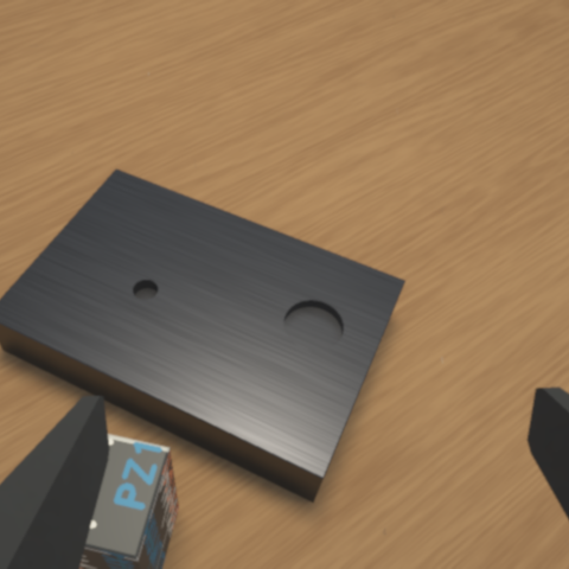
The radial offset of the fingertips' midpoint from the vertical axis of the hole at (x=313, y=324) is 5.5 inches.
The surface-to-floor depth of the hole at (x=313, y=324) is 0.3 inches.
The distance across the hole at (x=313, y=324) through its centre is 1.3 inches.
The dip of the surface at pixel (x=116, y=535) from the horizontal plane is 0°.
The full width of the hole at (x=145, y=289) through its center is 0.5 inches.
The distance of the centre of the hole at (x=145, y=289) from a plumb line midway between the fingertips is 6.5 inches.
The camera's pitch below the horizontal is 53°.
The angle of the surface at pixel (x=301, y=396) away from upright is 90°.
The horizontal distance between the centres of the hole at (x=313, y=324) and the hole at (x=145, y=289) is 3.6 inches.
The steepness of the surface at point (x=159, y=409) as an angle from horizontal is 90°.
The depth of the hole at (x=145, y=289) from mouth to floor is 0.3 inches.
